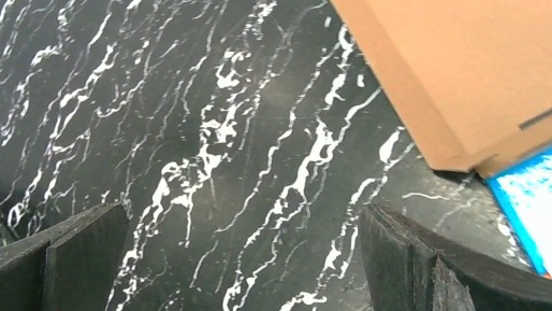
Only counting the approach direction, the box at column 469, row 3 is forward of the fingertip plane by 0.223 metres.
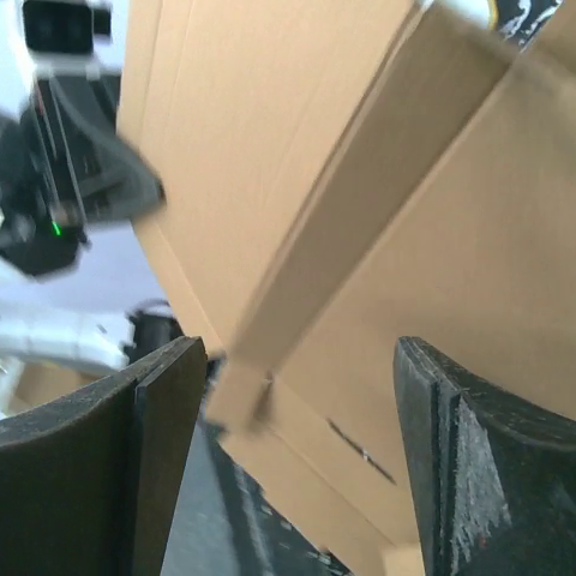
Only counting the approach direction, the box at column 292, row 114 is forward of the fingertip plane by 0.072 metres.
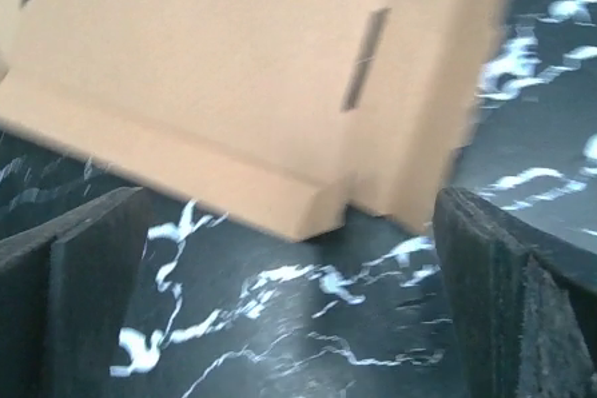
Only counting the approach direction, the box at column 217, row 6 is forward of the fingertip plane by 0.141 metres.
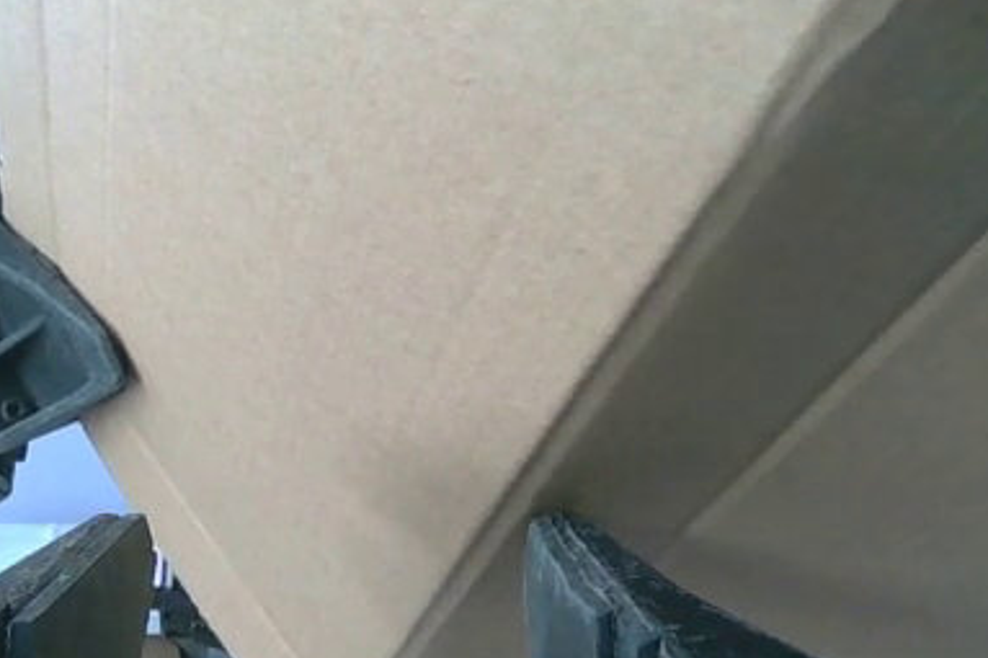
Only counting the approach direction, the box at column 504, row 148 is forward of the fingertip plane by 0.011 metres.
